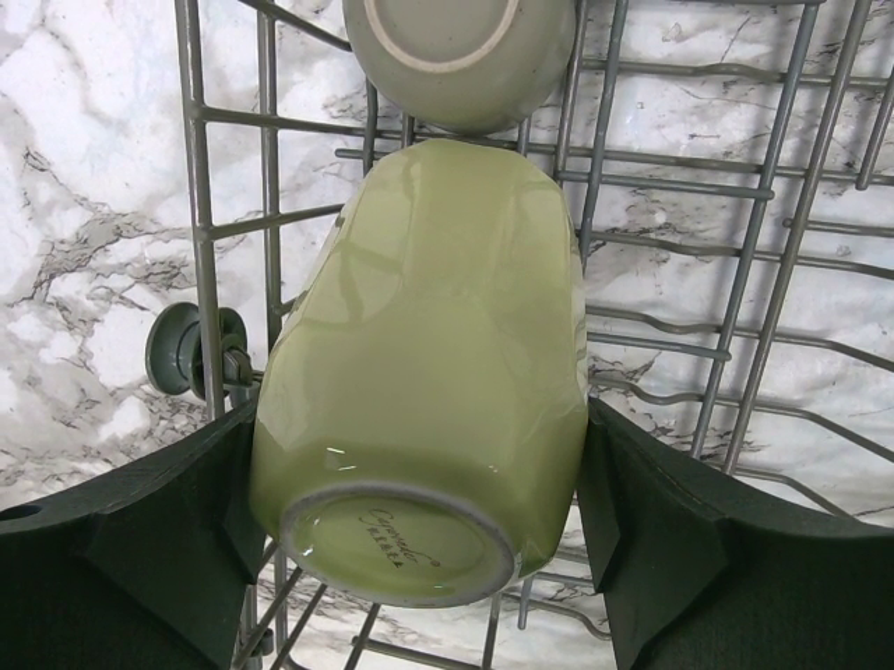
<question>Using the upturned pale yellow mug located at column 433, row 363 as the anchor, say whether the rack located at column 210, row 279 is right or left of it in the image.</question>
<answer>Left.</answer>
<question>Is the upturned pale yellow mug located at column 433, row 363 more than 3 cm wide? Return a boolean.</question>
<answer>True</answer>
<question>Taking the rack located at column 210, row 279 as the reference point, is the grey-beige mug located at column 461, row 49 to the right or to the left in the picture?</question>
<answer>Right.</answer>
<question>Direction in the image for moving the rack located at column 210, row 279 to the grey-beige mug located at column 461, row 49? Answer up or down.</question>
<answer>Up.</answer>
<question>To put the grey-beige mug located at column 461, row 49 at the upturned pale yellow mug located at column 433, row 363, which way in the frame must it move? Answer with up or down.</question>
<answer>Down.</answer>
